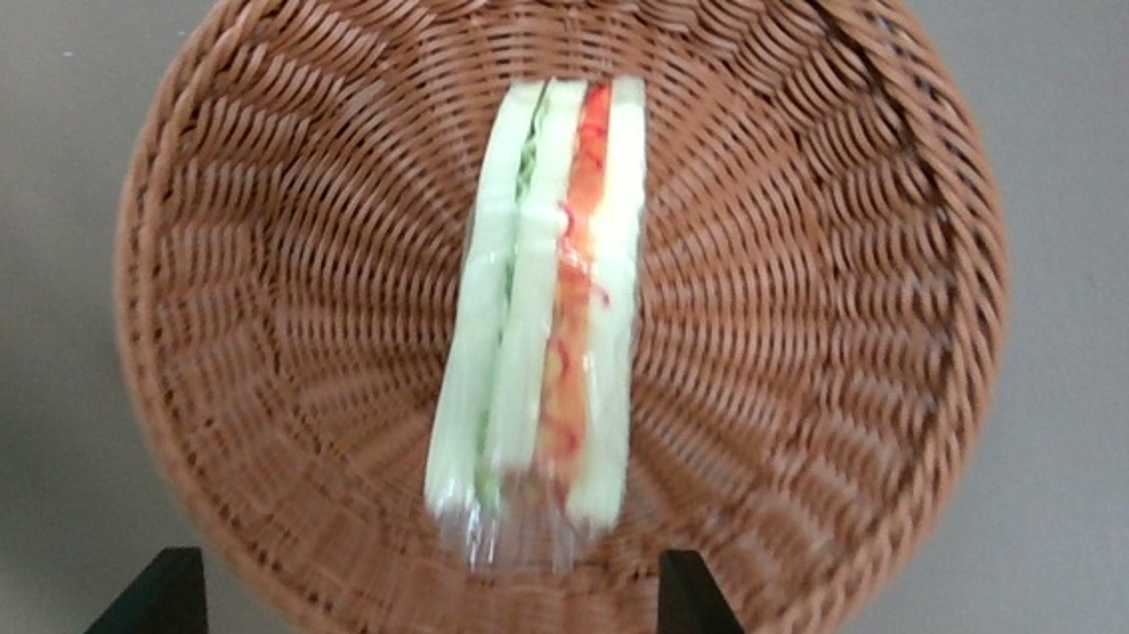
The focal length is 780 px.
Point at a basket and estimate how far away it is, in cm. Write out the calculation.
Pixel: (824, 244)
Opposite edges: (154, 447), (967, 110)
Apparent size = sqrt((967 - 154)^2 + (447 - 110)^2) = 880 px
Real size: about 28.7 cm
Distance from the camera = focal length * real size / apparent size = 780 * 28.7 / 880 = 25.4 cm
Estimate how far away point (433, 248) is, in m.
0.299
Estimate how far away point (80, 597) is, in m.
0.358
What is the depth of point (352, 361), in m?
0.311
